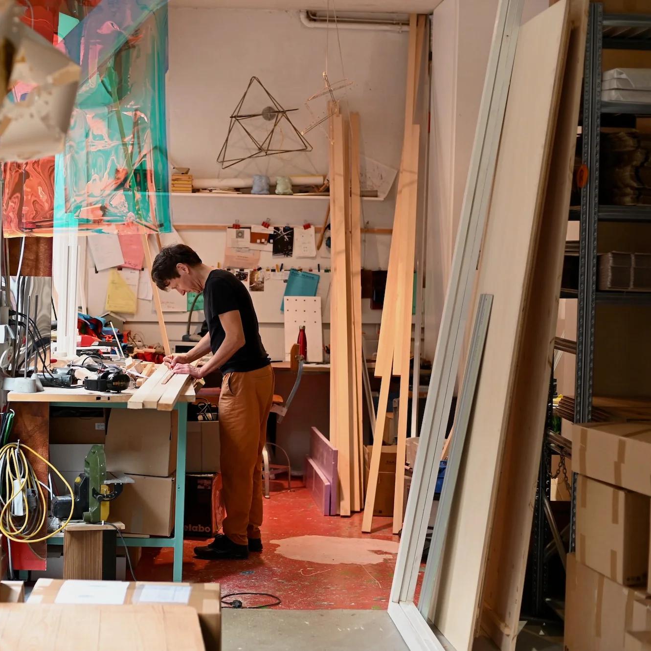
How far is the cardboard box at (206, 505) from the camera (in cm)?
446.5
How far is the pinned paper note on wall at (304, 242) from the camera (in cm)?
624.2
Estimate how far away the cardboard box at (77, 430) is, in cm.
386.7
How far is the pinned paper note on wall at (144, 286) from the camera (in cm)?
630.1
